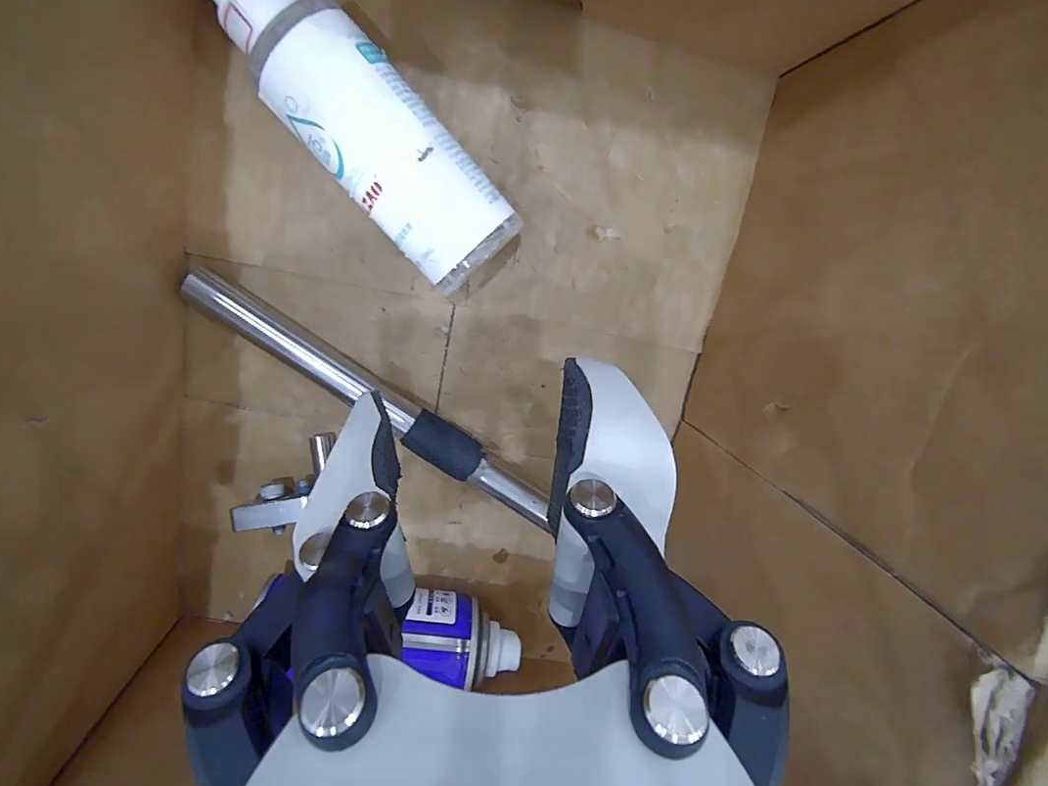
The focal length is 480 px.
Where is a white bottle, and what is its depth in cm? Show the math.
Location: (326, 81)
Edges: (293, 133), (382, 51)
Size in the image = √((382 - 293)² + (133 - 51)²) = 121 px
Real size ≈ 3.9 cm
Depth = focal length · real size / size in the image = 480 · 3.9 / 121 = 15.5 cm
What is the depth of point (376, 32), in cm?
16.9
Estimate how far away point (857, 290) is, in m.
0.133
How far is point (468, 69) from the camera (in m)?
0.175
